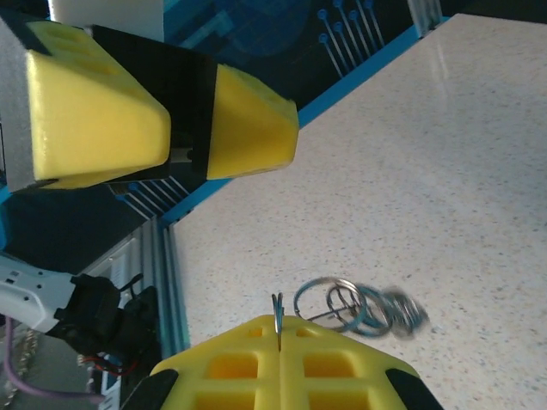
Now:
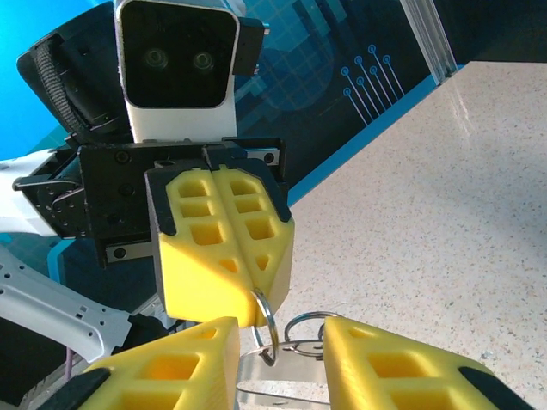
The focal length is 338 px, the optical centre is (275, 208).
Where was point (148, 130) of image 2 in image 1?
moved
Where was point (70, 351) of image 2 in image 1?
[8, 319]
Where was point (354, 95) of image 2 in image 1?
[331, 43]
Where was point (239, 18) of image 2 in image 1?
moved
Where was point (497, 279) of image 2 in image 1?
[455, 254]
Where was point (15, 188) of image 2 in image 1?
out of view
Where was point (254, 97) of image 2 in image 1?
[219, 37]
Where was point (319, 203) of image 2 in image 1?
hidden
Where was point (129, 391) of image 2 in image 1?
on the gripper
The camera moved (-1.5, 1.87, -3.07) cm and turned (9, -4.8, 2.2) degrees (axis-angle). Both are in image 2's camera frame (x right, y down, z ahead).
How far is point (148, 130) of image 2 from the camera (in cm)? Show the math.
In image 1: it moved, so can't triangulate
Estimated depth ≈ 15.3 cm
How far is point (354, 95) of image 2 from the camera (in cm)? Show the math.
In image 1: (331, 43)
Lens distortion: small
With the camera's turn undone = (331, 43) rotated by (-9, 4.8, -2.2) degrees = (351, 100)
Parallax in y = 100 − 95 = 5 px, too small to triangulate
Estimated depth ≈ 74.9 cm
